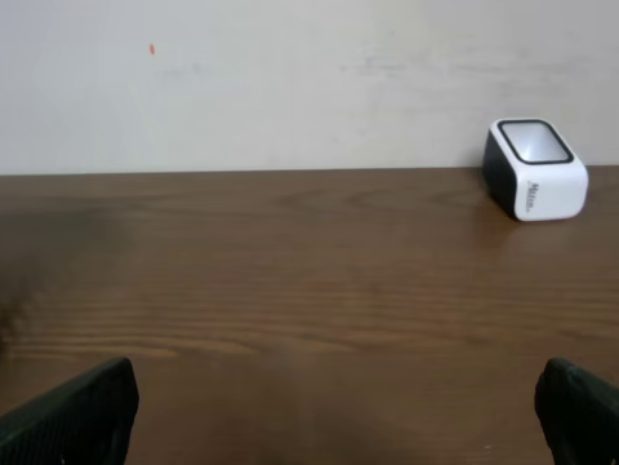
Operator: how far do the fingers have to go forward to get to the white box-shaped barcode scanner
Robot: 14.3 inches
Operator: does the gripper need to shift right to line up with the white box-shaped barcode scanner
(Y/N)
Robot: Y
